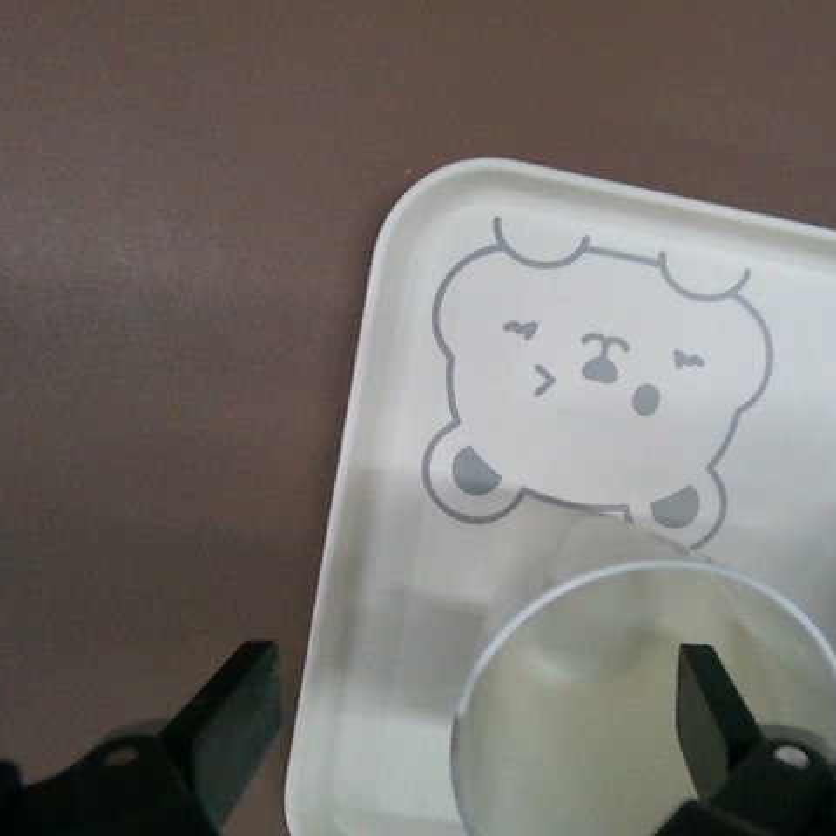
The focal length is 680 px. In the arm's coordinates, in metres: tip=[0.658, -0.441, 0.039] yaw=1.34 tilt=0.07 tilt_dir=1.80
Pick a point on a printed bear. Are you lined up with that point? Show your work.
Printed bear: at (594, 392)
Where the gripper would land: (478, 680)
Offset right in the picture ≈ 0.036 m
Offset up in the picture ≈ 0.069 m
Picture right, in the arm's axes = (cos(yaw), sin(yaw)) = (cos(1.34), sin(1.34)) = (0.229, 0.973)
Picture up, in the arm's axes = (-sin(yaw), cos(yaw)) = (-0.973, 0.229)
Move = offset right × picture right + offset up × picture up = 0.036 × (0.229, 0.973) + 0.069 × (-0.973, 0.229) = (-0.059, 0.051) m
New position = tip + move = (0.658, -0.441) + (-0.059, 0.051) = (0.599, -0.390) m
Length of the move = √((-0.059)² + 0.051²) = 0.078 m
Lined up (within 0.02 m)? 0.078 ≥ 0.02, so no
